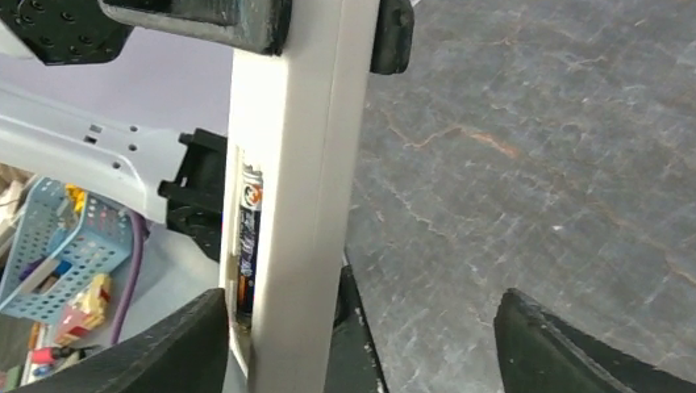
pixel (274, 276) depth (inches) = 4.8
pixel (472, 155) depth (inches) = 18.4
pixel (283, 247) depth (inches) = 4.8
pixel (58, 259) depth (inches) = 29.9
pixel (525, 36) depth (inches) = 19.6
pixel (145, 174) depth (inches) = 16.9
